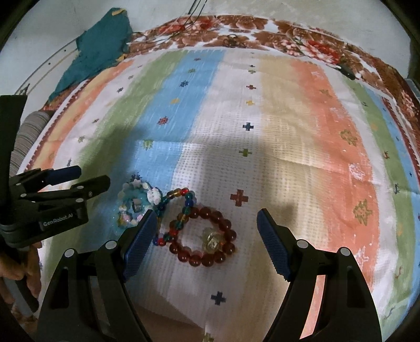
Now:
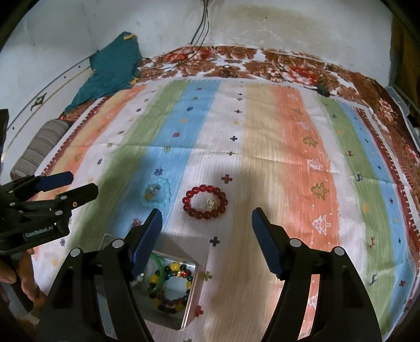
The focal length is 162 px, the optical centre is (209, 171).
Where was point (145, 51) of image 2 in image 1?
[136, 26]
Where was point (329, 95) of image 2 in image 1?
[354, 77]
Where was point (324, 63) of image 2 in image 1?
[343, 42]
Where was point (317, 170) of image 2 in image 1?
[359, 181]
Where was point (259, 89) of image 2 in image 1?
[275, 62]
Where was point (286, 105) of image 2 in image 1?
[312, 83]
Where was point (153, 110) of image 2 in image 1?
[137, 89]
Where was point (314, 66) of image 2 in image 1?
[333, 44]
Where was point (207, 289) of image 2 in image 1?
out of view
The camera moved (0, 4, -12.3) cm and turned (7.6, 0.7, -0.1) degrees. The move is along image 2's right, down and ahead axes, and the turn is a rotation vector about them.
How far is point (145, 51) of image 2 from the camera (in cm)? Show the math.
Same point in image 1: (136, 26)
Lens distortion: too large to triangulate
Depth by eye ≈ 78.2 cm
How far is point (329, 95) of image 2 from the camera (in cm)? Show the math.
Same point in image 1: (354, 77)
Lens distortion: too large to triangulate
Depth by eye ≈ 48.3 cm
